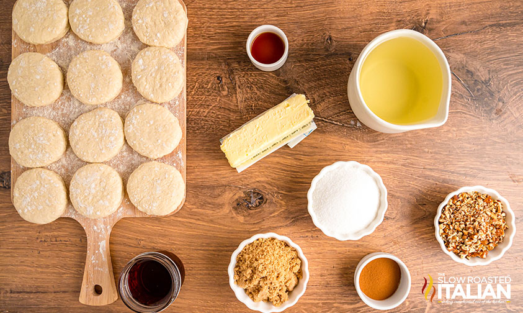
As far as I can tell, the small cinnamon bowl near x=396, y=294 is five hundred twenty-seven millimetres from the camera.
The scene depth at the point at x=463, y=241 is five hundred twenty-four millimetres.
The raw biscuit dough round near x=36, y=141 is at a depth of five hundred nineteen millimetres.
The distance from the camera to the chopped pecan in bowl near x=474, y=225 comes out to five hundred nineteen millimetres.
